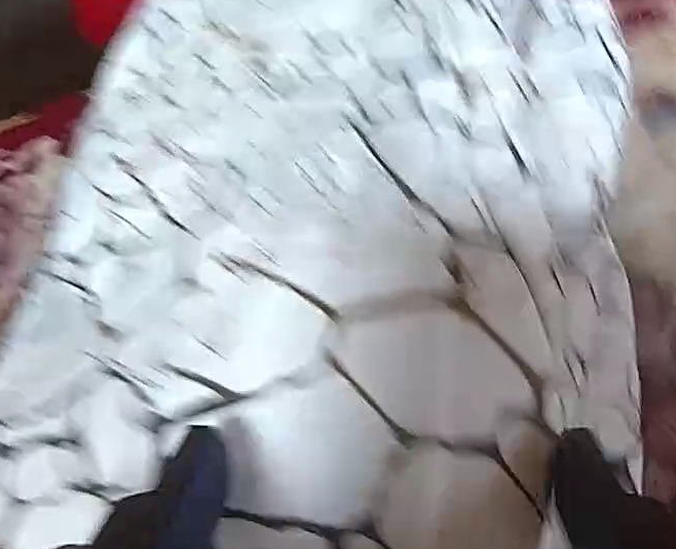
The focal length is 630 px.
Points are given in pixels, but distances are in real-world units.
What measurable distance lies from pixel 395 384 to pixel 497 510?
0.105 feet

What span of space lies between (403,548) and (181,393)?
5.4cm

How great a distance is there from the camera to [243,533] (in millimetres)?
117

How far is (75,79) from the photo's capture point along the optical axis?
48.1 cm

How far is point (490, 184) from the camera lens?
0.15 metres

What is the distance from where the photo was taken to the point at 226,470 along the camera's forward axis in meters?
0.11

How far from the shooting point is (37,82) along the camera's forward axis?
49.5 centimetres

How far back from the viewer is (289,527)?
115 millimetres

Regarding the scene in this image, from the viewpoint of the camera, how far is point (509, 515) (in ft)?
0.36

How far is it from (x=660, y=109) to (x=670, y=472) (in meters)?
0.15

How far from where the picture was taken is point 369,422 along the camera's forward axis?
0.12m

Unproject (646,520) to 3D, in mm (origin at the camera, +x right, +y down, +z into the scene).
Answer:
(46, 38, 83)

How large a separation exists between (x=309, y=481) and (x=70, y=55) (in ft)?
1.54

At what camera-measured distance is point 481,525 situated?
10.9 cm

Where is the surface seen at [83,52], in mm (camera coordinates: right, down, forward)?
(-211, -179, 465)

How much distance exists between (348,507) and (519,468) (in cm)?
3.3

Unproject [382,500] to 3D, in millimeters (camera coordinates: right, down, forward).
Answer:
(8, 43, 115)
